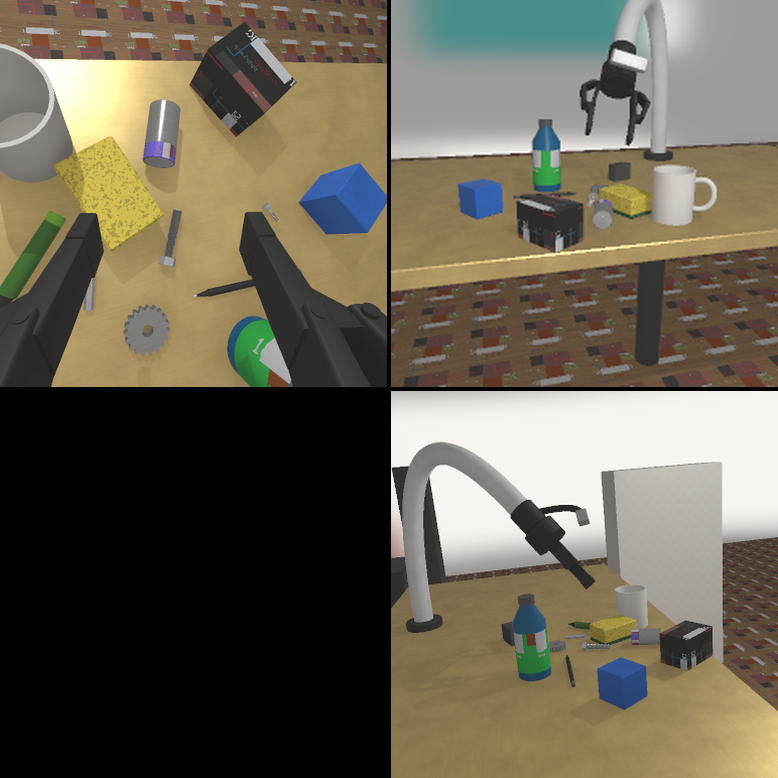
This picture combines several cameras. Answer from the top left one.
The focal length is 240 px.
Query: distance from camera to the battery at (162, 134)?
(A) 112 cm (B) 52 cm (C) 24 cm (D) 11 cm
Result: C
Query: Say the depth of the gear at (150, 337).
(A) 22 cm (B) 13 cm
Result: A
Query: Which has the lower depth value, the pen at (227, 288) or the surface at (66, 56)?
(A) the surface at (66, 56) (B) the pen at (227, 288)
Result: B
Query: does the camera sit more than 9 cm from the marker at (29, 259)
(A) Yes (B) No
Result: A
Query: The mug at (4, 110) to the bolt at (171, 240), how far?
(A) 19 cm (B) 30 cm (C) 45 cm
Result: A
